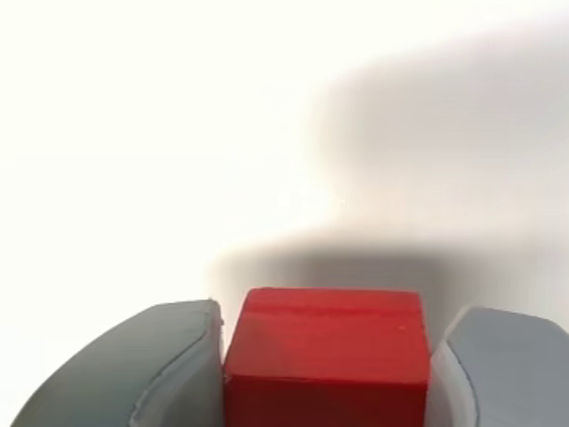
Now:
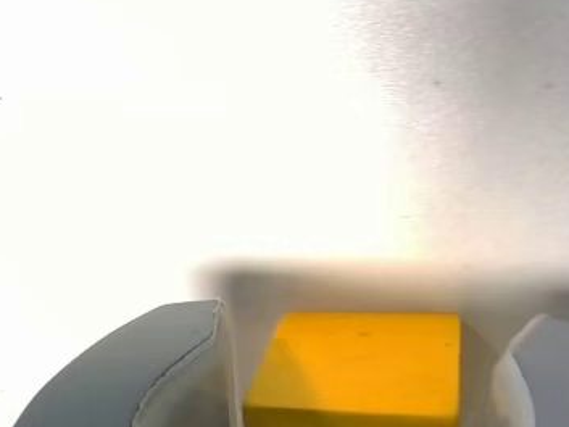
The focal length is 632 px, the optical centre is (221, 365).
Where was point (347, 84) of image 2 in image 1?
out of view
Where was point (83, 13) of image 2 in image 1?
out of view
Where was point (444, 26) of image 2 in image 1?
out of view
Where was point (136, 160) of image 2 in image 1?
out of view
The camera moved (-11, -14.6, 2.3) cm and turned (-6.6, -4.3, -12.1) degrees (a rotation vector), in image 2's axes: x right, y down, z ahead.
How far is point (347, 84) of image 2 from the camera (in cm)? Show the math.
Same point in image 1: out of view, so can't triangulate
Depth ≈ 12.2 cm
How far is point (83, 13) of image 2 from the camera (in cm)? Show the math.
Same point in image 1: out of view, so can't triangulate
Depth ≈ 13.0 cm
